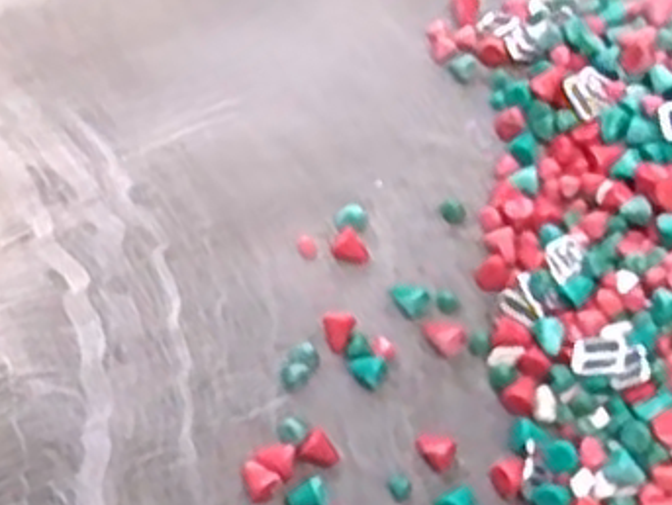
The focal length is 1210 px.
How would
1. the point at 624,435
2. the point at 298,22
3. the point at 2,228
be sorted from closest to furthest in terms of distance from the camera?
1. the point at 624,435
2. the point at 2,228
3. the point at 298,22

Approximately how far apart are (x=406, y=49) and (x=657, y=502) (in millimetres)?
247

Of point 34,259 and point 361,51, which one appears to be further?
point 361,51

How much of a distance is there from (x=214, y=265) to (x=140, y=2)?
148mm

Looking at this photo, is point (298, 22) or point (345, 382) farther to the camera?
point (298, 22)

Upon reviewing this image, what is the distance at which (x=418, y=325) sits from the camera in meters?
0.537

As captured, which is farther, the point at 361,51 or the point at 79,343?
the point at 361,51

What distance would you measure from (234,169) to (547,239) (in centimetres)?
14.6

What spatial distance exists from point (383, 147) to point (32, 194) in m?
0.164

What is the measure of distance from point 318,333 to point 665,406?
14.9 centimetres

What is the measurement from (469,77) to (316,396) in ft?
0.582

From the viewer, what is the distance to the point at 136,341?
1.717 ft

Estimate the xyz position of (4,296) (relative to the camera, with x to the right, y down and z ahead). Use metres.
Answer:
(-0.145, 0.019, 0.529)

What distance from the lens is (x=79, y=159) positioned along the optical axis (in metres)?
0.556

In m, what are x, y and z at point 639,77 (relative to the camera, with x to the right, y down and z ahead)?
(0.139, -0.080, 0.561)

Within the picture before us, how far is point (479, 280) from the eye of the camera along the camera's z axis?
546mm

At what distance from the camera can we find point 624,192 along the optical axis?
1.772ft

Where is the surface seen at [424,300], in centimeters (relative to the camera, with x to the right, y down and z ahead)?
(3.9, 2.1, 53.5)

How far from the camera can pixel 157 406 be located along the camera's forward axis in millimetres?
505

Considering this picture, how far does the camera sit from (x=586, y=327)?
518mm

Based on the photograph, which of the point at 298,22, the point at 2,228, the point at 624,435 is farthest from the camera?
the point at 298,22

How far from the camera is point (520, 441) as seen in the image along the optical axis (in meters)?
0.505

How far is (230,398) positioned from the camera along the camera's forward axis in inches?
20.21
